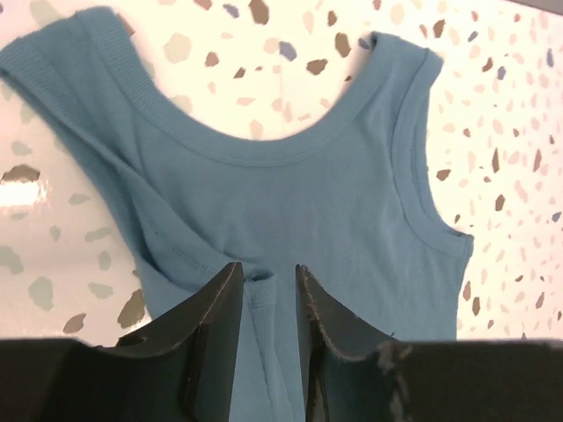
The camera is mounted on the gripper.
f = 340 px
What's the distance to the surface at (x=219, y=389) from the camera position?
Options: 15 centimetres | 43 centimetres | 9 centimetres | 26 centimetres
9 centimetres
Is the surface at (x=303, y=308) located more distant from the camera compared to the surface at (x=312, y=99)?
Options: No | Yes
No
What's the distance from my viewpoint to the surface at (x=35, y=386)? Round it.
3 centimetres
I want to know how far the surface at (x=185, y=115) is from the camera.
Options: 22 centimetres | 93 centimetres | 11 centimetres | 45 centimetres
22 centimetres
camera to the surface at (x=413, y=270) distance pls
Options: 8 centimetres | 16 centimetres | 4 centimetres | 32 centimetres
32 centimetres
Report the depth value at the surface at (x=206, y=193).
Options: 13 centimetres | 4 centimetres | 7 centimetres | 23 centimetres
23 centimetres
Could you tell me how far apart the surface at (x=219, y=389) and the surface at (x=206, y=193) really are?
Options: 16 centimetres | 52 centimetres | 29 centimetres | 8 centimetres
16 centimetres
